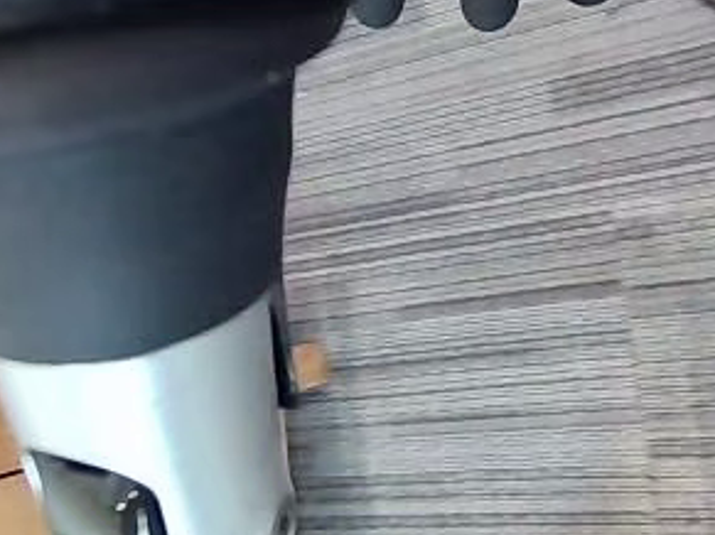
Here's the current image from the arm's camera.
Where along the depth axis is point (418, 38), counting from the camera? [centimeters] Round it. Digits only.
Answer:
66
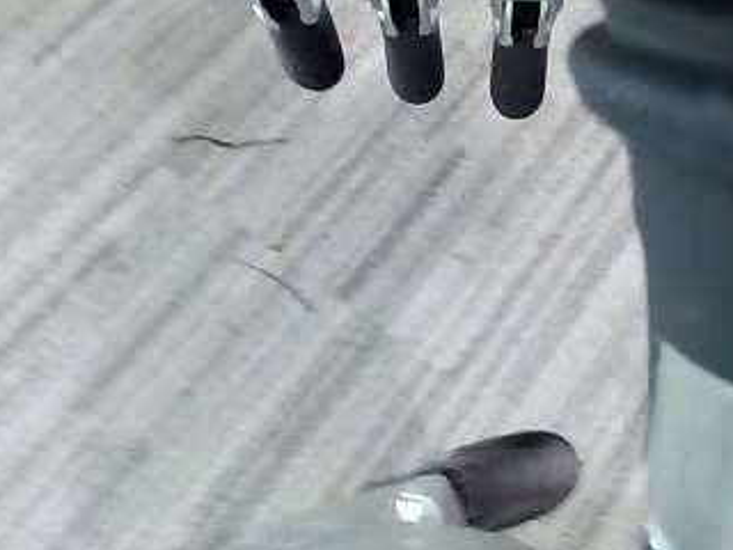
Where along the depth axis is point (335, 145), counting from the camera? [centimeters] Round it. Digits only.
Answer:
64
